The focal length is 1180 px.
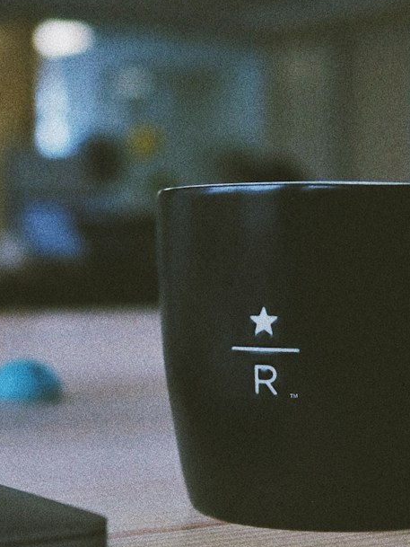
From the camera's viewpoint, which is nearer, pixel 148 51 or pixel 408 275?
pixel 408 275

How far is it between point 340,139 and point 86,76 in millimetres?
2688

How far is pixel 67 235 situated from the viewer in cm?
513

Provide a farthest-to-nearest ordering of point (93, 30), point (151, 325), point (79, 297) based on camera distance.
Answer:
point (93, 30) → point (79, 297) → point (151, 325)

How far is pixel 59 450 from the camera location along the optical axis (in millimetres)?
448

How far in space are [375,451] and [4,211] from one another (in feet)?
17.5

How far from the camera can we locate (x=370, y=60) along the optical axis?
834 centimetres

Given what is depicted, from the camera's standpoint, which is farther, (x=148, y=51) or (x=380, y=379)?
(x=148, y=51)

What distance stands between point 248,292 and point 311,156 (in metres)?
8.61

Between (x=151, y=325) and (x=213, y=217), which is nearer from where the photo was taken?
(x=213, y=217)

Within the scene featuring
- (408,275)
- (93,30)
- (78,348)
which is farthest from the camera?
(93,30)

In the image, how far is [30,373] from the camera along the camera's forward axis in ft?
1.92

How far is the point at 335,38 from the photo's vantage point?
855 centimetres

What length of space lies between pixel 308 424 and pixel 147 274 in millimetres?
4098

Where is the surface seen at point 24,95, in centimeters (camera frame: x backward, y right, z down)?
(-902, -137, -135)

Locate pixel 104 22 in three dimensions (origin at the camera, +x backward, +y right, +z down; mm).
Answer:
(-7770, -660, -1653)

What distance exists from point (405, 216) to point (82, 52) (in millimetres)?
9997

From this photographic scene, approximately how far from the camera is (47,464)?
0.42 meters

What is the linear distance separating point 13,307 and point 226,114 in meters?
5.77

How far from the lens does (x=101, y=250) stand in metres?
4.94

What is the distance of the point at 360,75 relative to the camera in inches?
333

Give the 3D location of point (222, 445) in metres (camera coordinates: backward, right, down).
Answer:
(-0.32, 0.00, 0.05)

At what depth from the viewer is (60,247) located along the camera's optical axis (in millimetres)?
5121
